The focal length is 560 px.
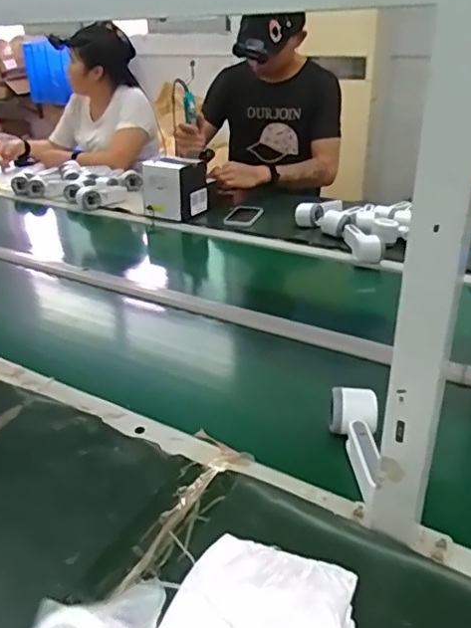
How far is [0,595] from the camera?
21.21 inches

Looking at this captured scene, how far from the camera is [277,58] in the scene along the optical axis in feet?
5.17

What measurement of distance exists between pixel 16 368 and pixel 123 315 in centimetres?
151.8

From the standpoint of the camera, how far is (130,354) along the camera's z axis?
7.902 feet

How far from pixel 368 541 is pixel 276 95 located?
146.0 cm

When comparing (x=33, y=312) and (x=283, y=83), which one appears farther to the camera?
(x=33, y=312)

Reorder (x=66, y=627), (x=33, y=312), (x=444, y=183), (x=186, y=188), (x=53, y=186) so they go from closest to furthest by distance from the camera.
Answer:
1. (x=66, y=627)
2. (x=444, y=183)
3. (x=186, y=188)
4. (x=53, y=186)
5. (x=33, y=312)

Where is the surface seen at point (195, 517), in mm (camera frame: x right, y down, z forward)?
(-43, 214, 602)

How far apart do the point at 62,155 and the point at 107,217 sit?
1.684 ft

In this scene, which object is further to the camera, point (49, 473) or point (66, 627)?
point (49, 473)

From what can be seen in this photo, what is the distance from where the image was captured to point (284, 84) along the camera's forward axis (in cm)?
172.0

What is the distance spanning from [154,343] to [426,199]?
6.684ft

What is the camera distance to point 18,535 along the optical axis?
589 mm

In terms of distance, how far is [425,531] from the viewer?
59.2 centimetres

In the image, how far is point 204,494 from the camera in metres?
0.63

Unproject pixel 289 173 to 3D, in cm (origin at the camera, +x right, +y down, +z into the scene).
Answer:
(15.8, -41.8, 167.3)

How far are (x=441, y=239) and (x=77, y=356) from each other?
7.173 ft

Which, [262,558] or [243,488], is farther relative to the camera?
[243,488]

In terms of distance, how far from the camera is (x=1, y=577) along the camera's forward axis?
1.808 feet

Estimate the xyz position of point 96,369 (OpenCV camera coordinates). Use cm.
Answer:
(-61.2, 24.2, 244.6)

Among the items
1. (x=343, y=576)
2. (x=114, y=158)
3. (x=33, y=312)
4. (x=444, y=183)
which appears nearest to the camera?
(x=444, y=183)

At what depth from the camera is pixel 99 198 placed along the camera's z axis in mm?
1568

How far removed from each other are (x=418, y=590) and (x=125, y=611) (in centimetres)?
31.2
